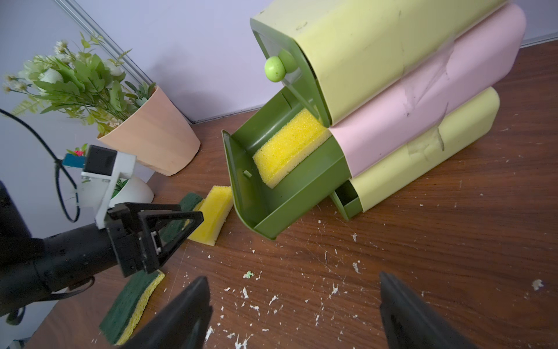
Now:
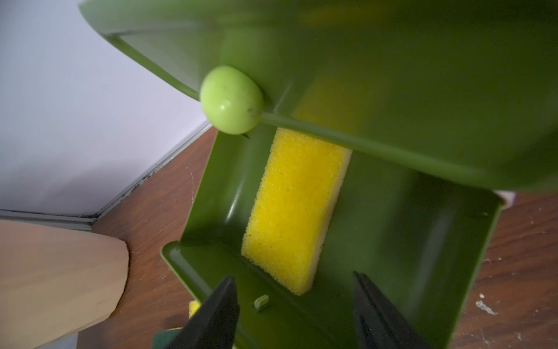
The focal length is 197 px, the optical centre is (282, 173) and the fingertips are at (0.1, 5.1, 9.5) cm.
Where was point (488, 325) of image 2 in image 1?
[350, 276]
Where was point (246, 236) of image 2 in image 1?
[259, 150]
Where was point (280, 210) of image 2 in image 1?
[281, 144]
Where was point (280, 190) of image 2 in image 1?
[286, 135]
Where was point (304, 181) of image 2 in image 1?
[298, 135]
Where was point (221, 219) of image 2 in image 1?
[253, 141]
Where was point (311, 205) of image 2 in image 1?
[294, 146]
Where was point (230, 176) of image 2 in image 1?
[270, 121]
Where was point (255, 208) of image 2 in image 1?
[271, 139]
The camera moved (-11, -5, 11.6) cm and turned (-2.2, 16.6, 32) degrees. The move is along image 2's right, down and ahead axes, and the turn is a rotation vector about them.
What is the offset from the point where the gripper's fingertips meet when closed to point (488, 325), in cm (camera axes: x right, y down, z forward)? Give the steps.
Match in image 1: (350, 276)
Lens distortion: small
Without the rotation = (350, 276) rotated by (2.2, -16.6, -32) degrees = (330, 227)
Shift in x = 330 - 488 = -158 px
Pixels from centre = 330 - 282 = 48 px
Depth = (focal length * move right - pixels from centre * move ahead) / shift = (197 * (-11) - 48 * 11.6) / (-158) = (-2167 - 556.8) / (-158) = -2723.8 / (-158) = 17.2 cm
Right of the camera ≈ 18.1 cm
Down from the camera ≈ 12.6 cm
From the fingertips = (right, down, depth) - fingertips = (18.1, 12.6, 17.2) - (0.1, 5.1, 9.5) = (18.0, 7.5, 7.7) cm
Between the fingers? no
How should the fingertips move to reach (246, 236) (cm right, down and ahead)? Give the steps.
Match in image 1: (259, 150)
Lens distortion: small, but non-square pixels can throw off triangulation
Depth by eye ≈ 18.7 cm
Right of the camera ≈ -3.5 cm
Down from the camera ≈ 5.6 cm
From the fingertips = (right, down, depth) - fingertips = (-3.5, 5.6, 18.7) - (0.1, 5.1, 9.5) = (-3.6, 0.5, 9.2) cm
Between the fingers? no
